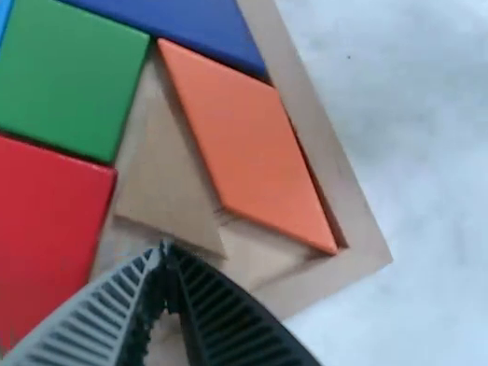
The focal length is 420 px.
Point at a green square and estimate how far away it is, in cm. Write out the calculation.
Location: (63, 73)
Endpoints: (43, 143), (85, 10)
Apparent size = sqrt((85 - 43)**2 + (143 - 10)**2) = 139 px
True size ~ 3.7 cm
Depth = focal length * true size / apparent size = 420 * 3.7 / 139 = 11.2 cm
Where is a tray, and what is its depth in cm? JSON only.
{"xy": [329, 176], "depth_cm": 12.1}
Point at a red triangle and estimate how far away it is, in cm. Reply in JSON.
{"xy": [4, 228], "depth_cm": 11.8}
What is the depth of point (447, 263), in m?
0.128
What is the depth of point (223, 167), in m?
0.117
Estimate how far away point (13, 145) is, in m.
0.116
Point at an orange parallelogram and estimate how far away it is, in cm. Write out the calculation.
Location: (250, 157)
Endpoints: (205, 164), (292, 128)
Apparent size = sqrt((292 - 205)**2 + (164 - 128)**2) = 94 px
True size ~ 2.7 cm
Depth = focal length * true size / apparent size = 420 * 2.7 / 94 = 12.1 cm
